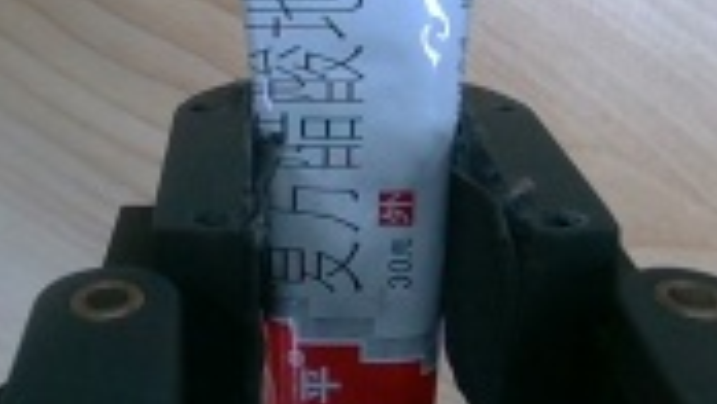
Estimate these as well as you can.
> What is the distance between the camera and the spot at pixel 657,43, in inches?
About 8.3 in
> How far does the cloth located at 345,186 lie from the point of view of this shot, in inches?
Can't see any cloth
> I'd like the distance from the camera to the spot at pixel 368,315. (in inches)
About 3.9 in
